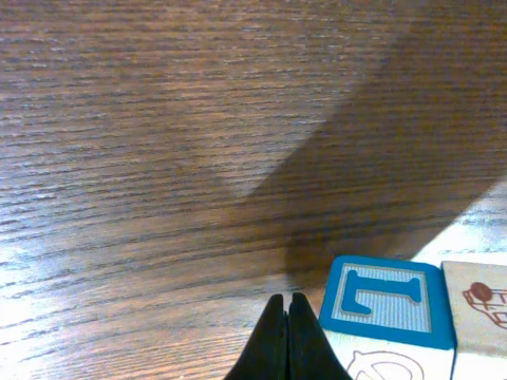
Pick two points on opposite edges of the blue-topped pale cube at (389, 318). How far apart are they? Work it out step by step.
True span ≈ 3.0 cm
Edge pixels: (319, 318), (449, 318)
Span in pixels = 449 - 319 = 130 px
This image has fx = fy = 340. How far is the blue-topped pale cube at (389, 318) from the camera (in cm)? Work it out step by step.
Depth = focal length × true span / span in pixels = 340 × 3.0 / 130 = 7.8 cm
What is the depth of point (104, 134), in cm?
7.5
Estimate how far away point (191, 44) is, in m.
0.07
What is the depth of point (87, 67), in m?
0.07
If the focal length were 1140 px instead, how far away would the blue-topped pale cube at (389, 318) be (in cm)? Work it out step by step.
Depth = focal length × true span / span in pixels = 1140 × 3.0 / 130 = 26.3 cm
